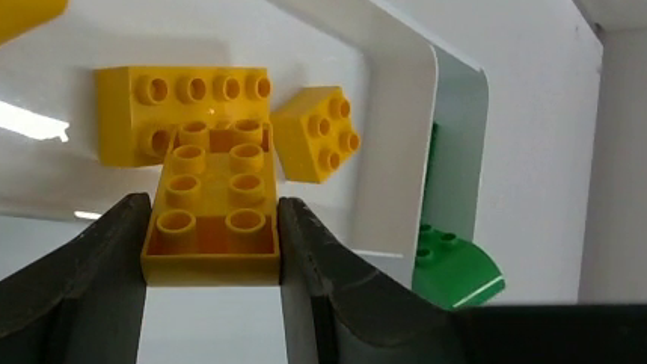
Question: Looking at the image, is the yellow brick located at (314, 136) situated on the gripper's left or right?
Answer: Right, that's it.

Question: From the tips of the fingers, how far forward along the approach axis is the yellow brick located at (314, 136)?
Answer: 7.5 cm along the approach axis.

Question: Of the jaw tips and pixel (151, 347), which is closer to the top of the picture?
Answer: The jaw tips are closer to the top edge than pixel (151, 347).

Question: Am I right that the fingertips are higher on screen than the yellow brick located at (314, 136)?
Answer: No.

